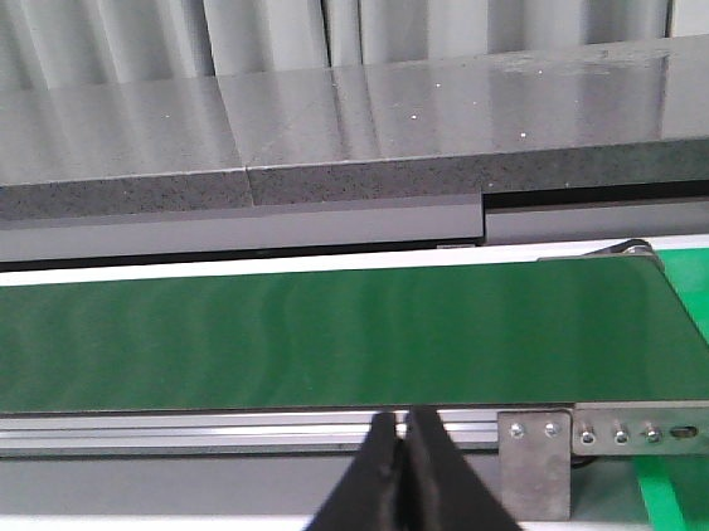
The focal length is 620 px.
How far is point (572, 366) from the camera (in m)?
0.31
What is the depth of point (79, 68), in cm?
122.7
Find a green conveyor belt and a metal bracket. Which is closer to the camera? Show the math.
Green conveyor belt: pixel (586, 327), depth ≈ 34.2 cm
Metal bracket: pixel (533, 437), depth ≈ 29.3 cm
Compare the depths: 29.3 < 34.2
Answer: metal bracket
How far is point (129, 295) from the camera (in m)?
0.43
